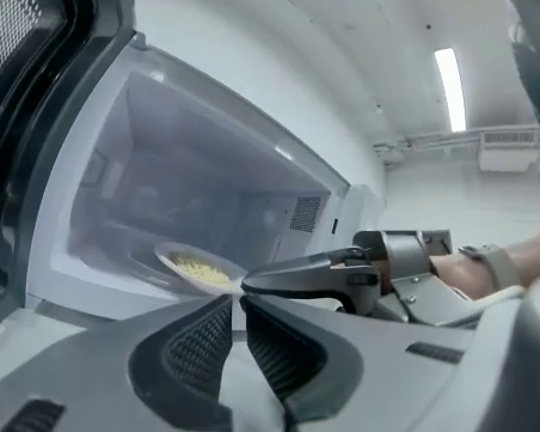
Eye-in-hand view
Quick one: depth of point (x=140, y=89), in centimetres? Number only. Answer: 11.5
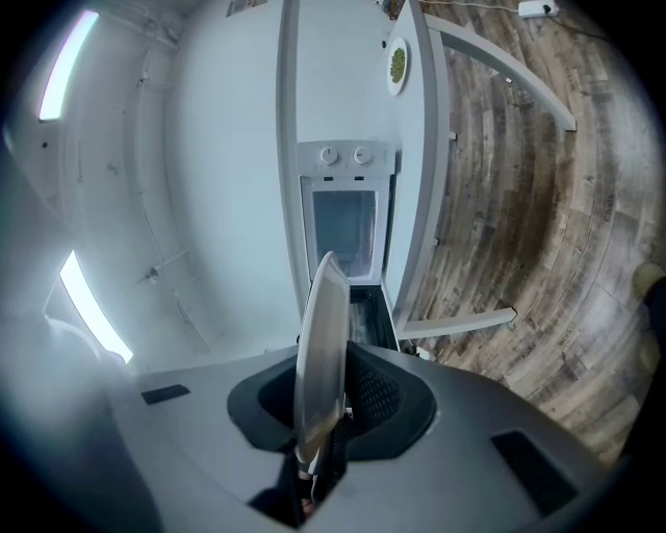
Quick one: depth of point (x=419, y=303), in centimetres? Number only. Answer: 160.1
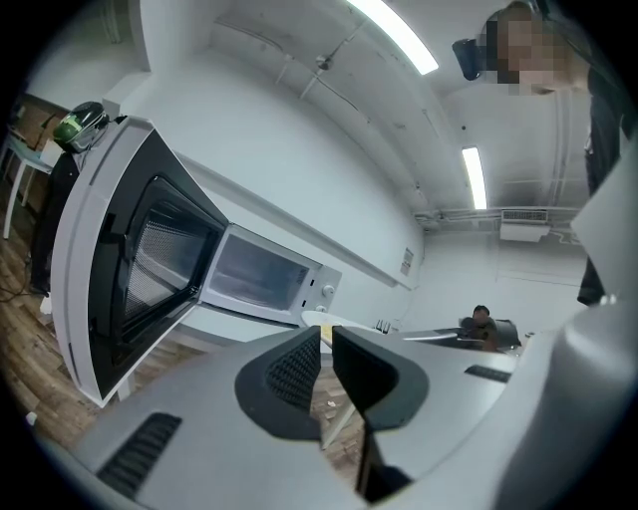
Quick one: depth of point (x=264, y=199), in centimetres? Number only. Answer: 144.8
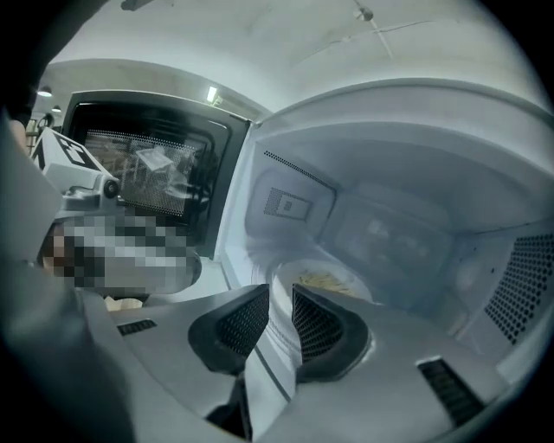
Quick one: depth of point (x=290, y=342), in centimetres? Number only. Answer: 9.4
